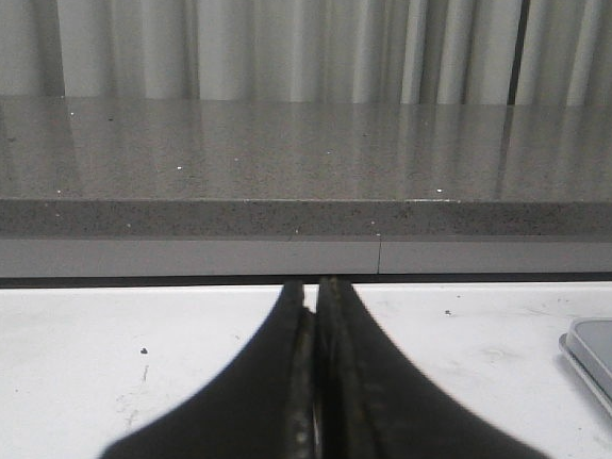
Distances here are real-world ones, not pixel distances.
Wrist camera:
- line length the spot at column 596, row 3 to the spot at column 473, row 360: 91 cm
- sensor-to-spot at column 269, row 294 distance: 54 cm
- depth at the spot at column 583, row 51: 105 cm
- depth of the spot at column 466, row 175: 61 cm
